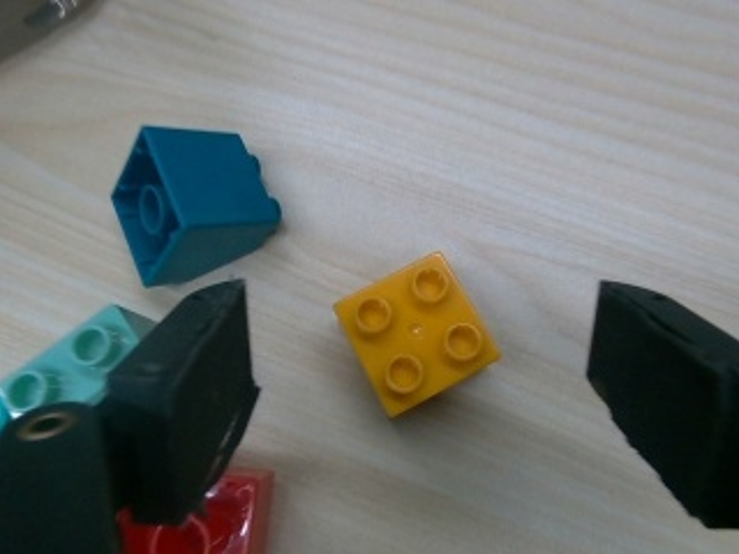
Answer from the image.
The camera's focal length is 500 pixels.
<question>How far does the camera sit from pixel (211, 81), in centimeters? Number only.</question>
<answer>16.8</answer>
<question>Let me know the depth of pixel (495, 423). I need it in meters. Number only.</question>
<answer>0.137</answer>
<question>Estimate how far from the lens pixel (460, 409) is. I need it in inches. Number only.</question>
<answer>5.4</answer>
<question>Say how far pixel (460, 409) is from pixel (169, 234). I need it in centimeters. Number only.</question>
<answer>9.2</answer>
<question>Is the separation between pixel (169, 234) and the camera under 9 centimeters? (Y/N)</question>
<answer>N</answer>
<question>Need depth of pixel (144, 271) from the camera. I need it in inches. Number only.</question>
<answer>5.5</answer>
